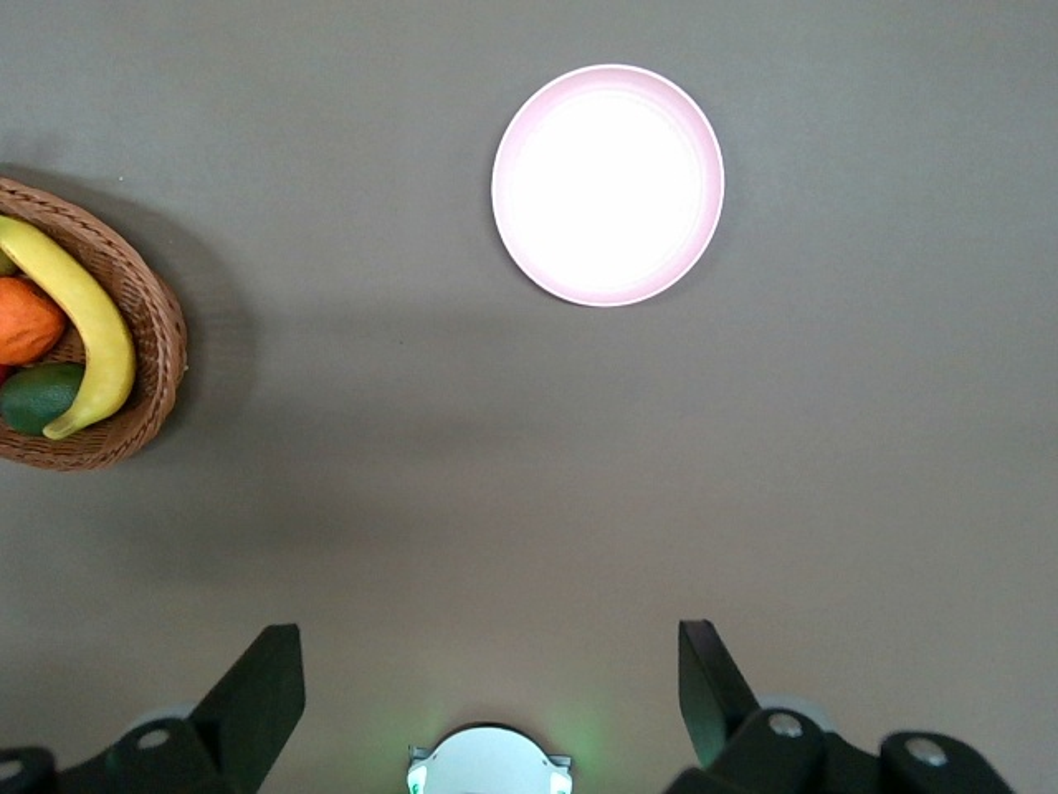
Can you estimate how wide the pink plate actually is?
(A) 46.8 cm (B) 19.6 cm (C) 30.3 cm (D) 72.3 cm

B

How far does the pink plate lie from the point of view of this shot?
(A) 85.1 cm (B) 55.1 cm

B

